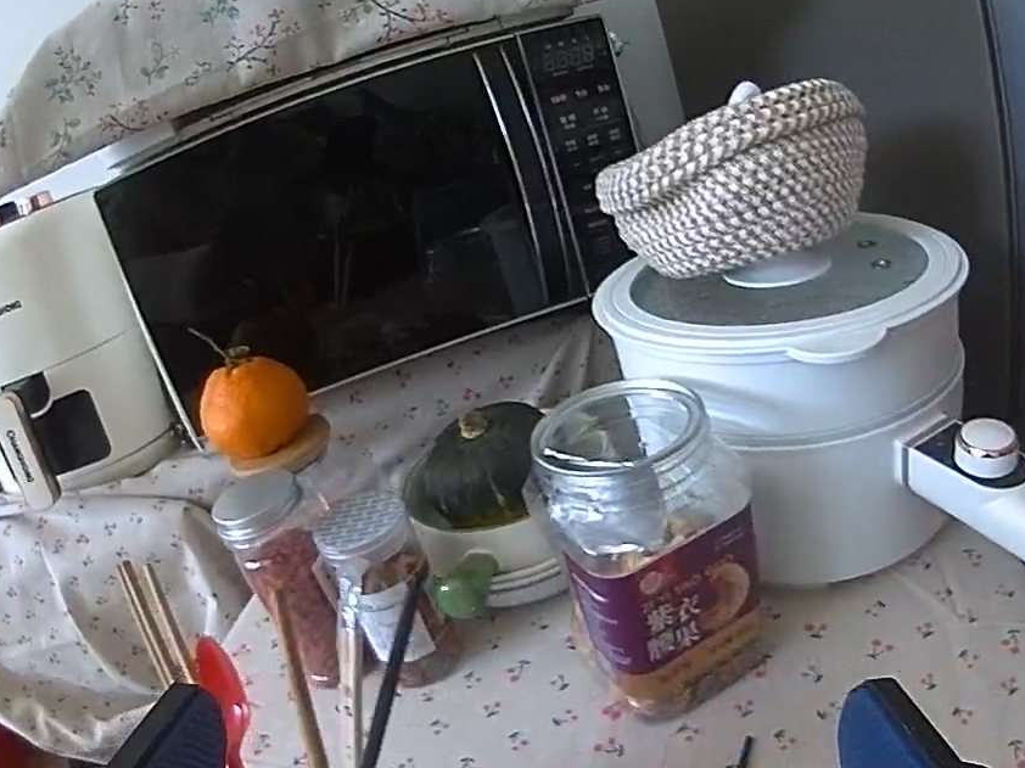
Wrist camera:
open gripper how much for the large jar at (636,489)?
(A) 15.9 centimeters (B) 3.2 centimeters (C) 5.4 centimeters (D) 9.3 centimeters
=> D
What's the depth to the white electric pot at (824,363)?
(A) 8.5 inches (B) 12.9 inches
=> B
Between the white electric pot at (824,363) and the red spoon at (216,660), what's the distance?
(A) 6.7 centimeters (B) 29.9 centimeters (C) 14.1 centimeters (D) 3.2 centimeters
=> B
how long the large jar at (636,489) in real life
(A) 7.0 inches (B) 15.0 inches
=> A
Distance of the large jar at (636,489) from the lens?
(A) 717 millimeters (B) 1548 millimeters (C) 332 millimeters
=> C
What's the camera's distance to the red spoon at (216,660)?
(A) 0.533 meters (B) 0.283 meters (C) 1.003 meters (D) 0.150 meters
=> B
